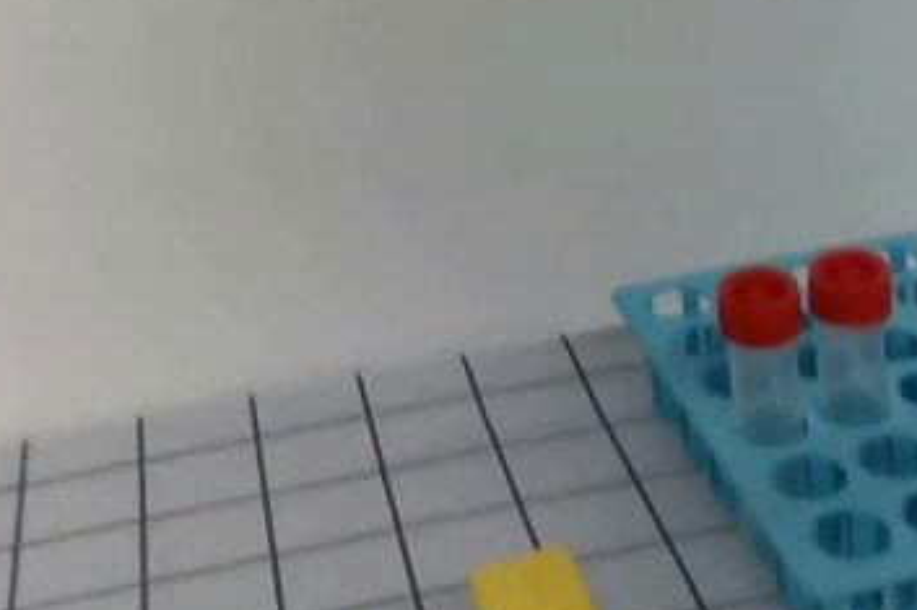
how wide would u say the red cap located at (x=850, y=284) is
1) 8 mm
2) 29 mm
3) 16 mm
4) 55 mm
-> 2)
